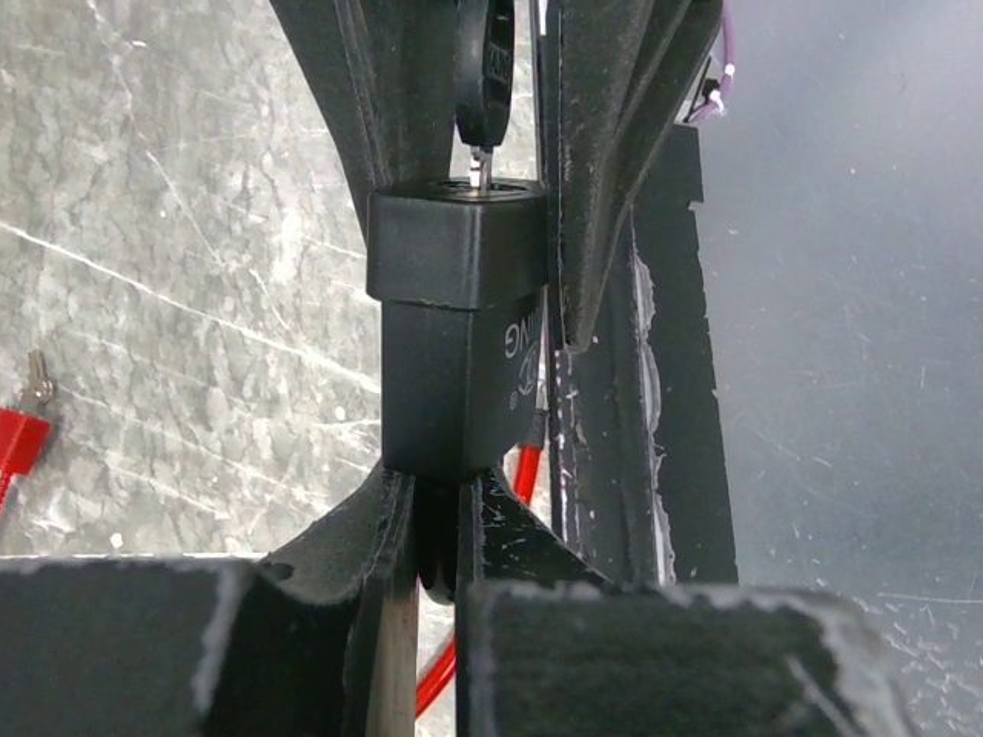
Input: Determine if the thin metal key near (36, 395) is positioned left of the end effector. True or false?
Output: True.
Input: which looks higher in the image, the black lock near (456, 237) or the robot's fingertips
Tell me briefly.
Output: In the image, the black lock near (456, 237) appears higher than the robot's fingertips.
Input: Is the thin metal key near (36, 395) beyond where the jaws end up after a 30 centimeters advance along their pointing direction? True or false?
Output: False.
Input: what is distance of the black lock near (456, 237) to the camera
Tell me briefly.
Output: Roughly 10.6 centimeters.
